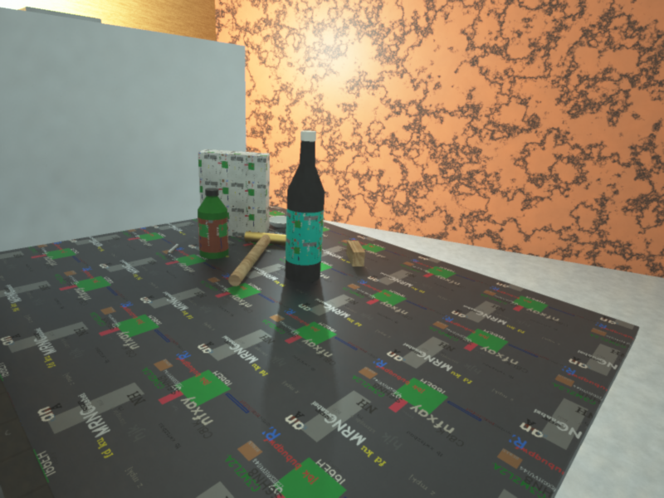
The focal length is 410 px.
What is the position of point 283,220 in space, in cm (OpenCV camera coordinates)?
(-14.6, -8.6, 124.7)

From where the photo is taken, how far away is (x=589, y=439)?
1.656 m

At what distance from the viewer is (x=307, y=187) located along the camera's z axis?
2.612ft

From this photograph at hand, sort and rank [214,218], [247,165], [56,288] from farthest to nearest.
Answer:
[247,165], [214,218], [56,288]

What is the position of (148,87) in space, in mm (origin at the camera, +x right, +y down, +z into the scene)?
(-540, -474, 1215)

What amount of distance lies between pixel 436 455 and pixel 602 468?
4.924ft

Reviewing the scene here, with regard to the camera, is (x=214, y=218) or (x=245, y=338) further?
(x=214, y=218)

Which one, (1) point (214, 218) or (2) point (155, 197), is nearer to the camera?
(1) point (214, 218)

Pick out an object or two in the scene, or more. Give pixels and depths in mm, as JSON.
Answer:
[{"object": "bottle", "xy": [212, 226], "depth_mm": 925}, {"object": "box", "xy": [238, 187], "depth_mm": 1063}, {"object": "hammer", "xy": [254, 253], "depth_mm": 933}]

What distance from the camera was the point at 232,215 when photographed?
108.9 cm

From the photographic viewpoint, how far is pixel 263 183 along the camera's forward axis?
1059mm

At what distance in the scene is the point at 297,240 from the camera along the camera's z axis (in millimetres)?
828

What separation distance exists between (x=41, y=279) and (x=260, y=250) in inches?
16.95

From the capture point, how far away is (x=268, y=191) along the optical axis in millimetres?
1109

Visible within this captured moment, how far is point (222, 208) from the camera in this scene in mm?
931

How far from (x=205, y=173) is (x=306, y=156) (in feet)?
1.238

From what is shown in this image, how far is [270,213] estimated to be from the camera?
4.403 ft

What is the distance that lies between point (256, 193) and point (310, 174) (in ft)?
1.020
